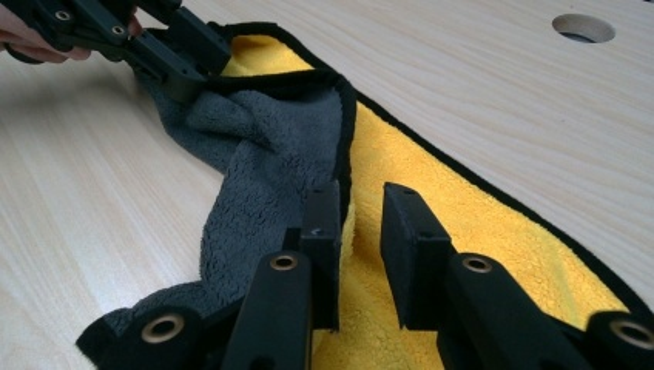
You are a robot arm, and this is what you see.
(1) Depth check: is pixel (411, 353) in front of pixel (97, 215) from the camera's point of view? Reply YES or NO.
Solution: YES
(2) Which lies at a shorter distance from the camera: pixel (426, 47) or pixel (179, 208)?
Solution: pixel (179, 208)
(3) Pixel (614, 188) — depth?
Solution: 0.195m
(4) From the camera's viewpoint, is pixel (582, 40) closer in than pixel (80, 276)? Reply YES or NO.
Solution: NO
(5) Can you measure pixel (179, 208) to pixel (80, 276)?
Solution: 0.059m
